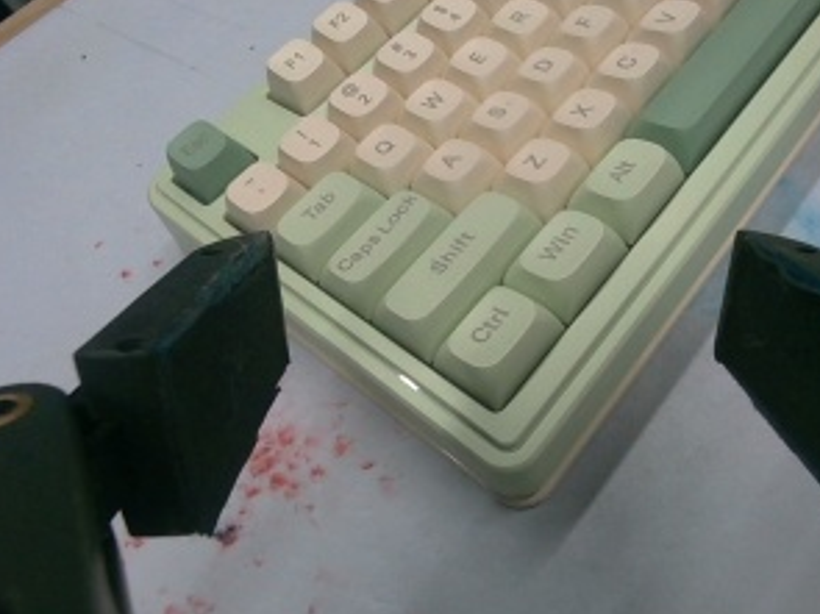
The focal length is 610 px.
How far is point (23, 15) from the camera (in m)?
0.38
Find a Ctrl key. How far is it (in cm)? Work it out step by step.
Position in the image: (498, 340)
Opposite edges: (464, 384), (532, 302)
Size in pixels = √((532 - 464)² + (384 - 302)²) = 107 px
Real size ≈ 2.1 cm
Distance = focal length · real size / size in pixels = 610 · 2.1 / 107 = 12.0 cm
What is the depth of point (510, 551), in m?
0.12
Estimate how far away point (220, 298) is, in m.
0.08
